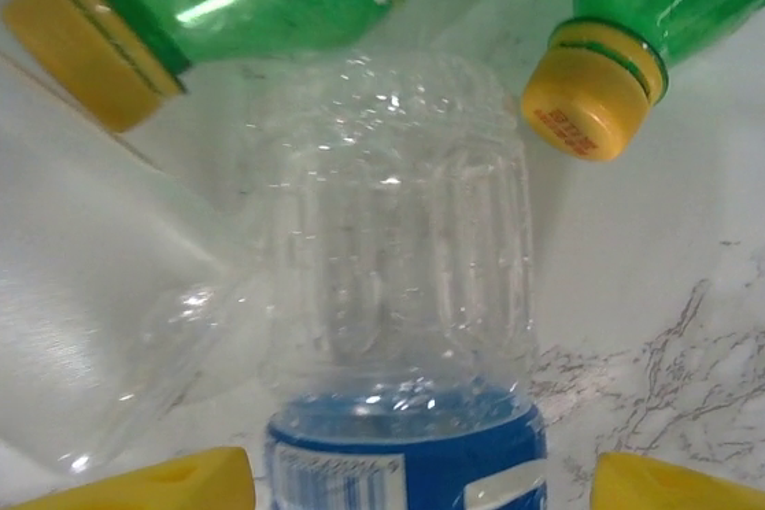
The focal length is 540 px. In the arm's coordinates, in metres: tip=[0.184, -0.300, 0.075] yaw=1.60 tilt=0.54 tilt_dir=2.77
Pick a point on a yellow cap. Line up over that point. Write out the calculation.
Yellow cap: pixel (65, 23)
Going straight down, the gripper lands at: (422, 476)
Gap right in the image ≈ -0.066 m
Gap up in the image ≈ 0.083 m
Image right, in the arm's axes = (cos(yaw), sin(yaw)) = (cos(1.60), sin(1.60)) = (-0.029, 1.000)
Image up, in the arm's axes = (-sin(yaw), cos(yaw)) = (-1.000, -0.029)
Move = gap right × image right + gap up × image up = -0.066 × (-0.029, 1.000) + 0.083 × (-1.000, -0.029) = (-0.081, -0.068) m
New position = tip + move = (0.184, -0.300) + (-0.081, -0.068) = (0.103, -0.368) m
Distance to move = √((-0.081)² + (-0.068)²) = 0.106 m
Lined up before the move (within 0.02 m)? 0.106 ≥ 0.02, so no
